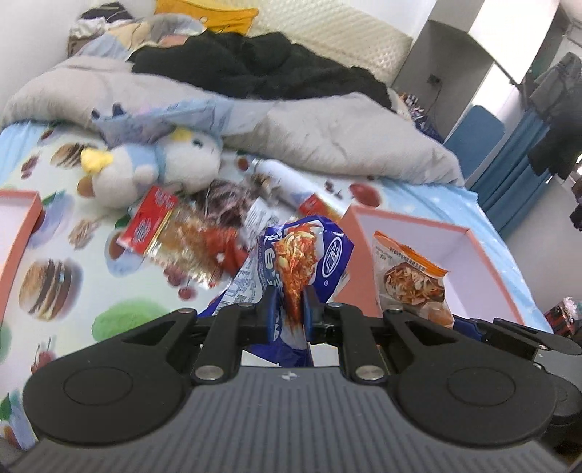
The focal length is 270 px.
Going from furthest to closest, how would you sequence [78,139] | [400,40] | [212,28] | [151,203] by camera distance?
[400,40]
[212,28]
[78,139]
[151,203]

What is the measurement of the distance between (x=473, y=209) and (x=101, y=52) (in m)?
1.596

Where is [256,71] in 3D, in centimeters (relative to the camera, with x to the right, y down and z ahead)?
(-10.0, -45.1, 68.8)

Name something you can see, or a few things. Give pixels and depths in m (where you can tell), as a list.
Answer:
- plush toy (175,164): 0.381 m
- blue noodle packet (327,255)

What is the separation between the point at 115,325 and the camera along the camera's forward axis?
0.264m

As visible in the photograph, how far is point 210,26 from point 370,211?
4.974ft

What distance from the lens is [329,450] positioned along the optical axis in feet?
0.122

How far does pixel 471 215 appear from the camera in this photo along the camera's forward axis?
843 millimetres

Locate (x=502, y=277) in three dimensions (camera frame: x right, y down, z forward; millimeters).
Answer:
(665, 153, 654)

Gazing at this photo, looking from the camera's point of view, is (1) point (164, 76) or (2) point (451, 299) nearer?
(2) point (451, 299)

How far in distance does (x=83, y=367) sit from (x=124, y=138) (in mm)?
418

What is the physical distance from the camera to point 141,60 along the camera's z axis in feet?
2.001

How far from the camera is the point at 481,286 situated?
457 millimetres

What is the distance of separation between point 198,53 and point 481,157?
1770mm

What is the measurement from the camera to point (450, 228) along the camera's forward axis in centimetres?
49.4

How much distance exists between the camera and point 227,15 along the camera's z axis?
3.974 ft

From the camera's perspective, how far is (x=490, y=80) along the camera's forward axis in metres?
1.340

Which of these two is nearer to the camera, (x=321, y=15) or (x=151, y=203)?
(x=151, y=203)
